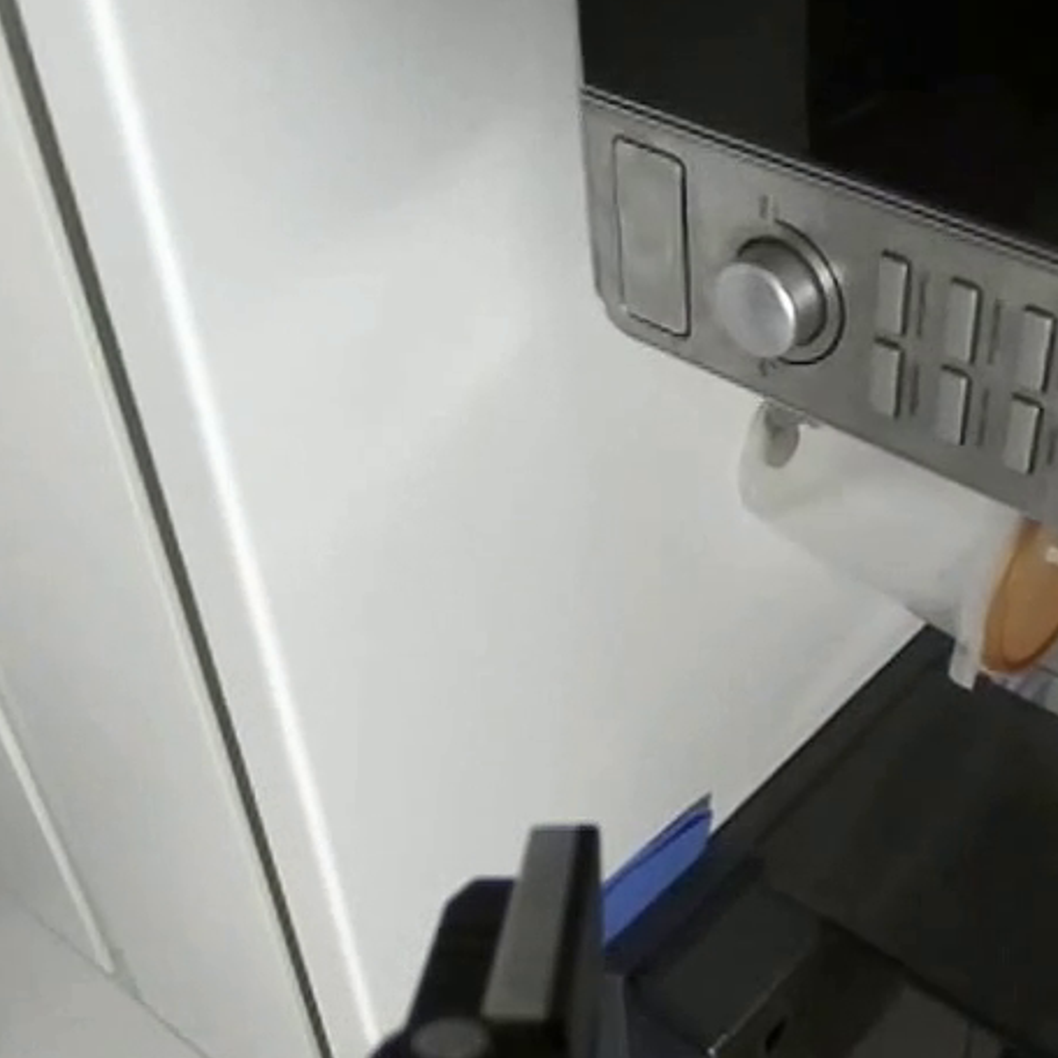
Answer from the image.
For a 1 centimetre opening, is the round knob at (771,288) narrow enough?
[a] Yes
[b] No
b
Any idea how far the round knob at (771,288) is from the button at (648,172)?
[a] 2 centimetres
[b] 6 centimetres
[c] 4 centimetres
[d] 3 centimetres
b
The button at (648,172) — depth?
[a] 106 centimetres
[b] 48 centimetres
b
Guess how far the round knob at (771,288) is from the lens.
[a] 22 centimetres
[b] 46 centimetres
b
